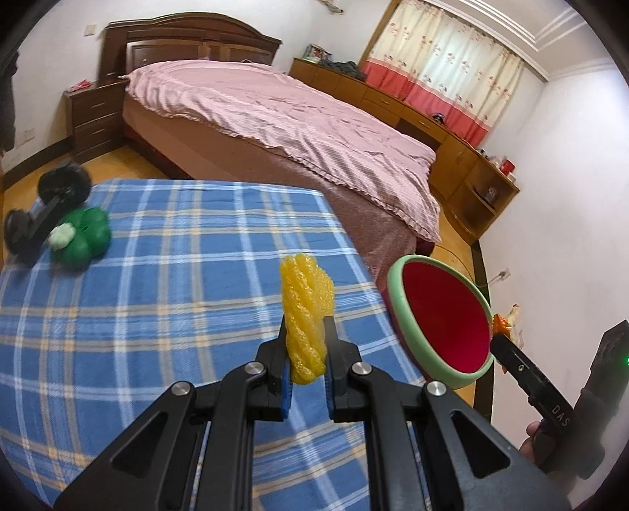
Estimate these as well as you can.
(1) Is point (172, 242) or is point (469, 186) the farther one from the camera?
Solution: Point (469, 186).
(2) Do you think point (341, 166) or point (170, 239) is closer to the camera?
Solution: Point (170, 239).
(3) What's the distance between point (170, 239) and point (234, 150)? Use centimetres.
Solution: 69.9 cm.
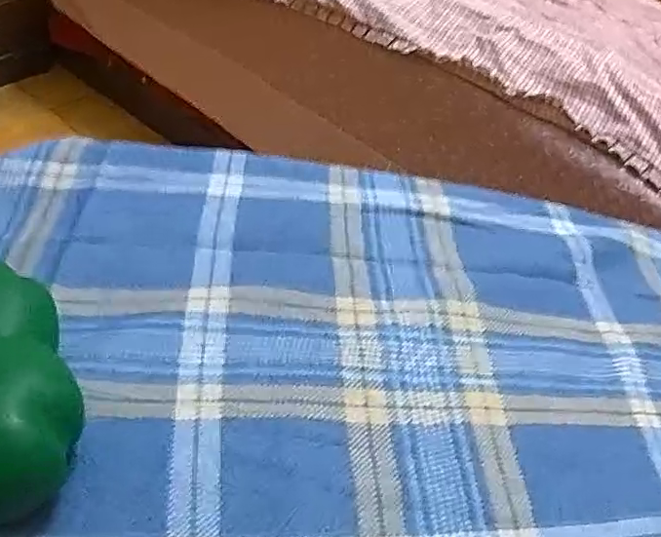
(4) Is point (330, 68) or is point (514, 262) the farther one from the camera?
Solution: Point (330, 68).
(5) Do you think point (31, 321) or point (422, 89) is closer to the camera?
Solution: Point (31, 321).
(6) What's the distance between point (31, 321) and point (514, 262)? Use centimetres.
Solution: 17.8 cm.
